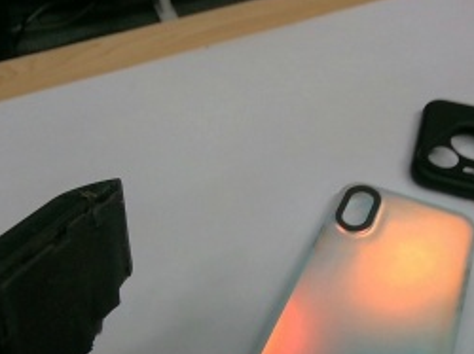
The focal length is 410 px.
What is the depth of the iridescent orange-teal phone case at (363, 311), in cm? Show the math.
Actual size ≈ 7.6 cm
Edge pixels: (289, 293), (453, 334)
Apparent size = √((453 − 289)² + (334 − 293)²) = 169 px
Depth = focal length × actual size / apparent size = 410 × 7.6 / 169 = 18.4 cm
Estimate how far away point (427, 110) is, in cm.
27.0
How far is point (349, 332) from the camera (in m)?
0.184
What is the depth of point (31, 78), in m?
0.349
